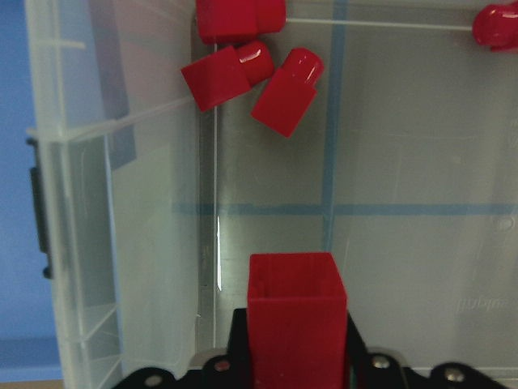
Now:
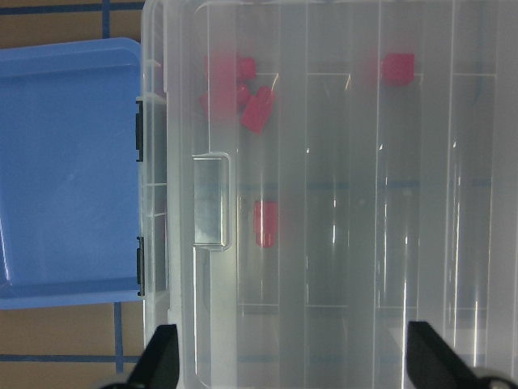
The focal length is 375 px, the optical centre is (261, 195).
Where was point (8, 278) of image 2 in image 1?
out of view
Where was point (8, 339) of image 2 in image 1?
out of view
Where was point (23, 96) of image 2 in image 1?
out of view
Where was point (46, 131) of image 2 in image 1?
out of view
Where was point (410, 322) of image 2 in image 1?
on the gripper
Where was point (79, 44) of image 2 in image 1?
out of view
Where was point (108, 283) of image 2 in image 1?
[48, 343]
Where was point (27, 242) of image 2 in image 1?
out of view
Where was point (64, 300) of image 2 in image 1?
out of view
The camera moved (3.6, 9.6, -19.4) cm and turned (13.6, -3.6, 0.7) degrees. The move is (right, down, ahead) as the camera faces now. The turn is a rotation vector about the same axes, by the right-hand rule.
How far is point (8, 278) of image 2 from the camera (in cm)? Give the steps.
Same point in image 1: out of view, so can't triangulate
Depth by eye ~ 51.5 cm
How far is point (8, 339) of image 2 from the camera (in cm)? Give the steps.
Same point in image 1: out of view, so can't triangulate
Depth by eye ~ 52.4 cm
